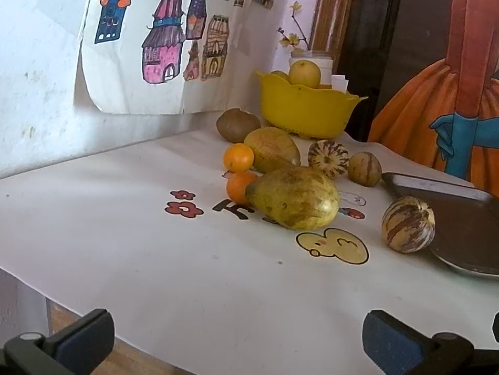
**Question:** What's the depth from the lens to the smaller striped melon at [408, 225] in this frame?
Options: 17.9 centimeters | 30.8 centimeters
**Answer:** 30.8 centimeters

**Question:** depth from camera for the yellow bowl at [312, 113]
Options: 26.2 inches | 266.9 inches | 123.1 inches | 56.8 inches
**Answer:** 26.2 inches

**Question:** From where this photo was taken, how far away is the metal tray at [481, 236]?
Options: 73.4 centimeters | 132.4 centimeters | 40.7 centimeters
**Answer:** 40.7 centimeters

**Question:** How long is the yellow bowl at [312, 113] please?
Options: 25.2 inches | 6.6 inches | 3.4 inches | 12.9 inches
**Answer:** 6.6 inches

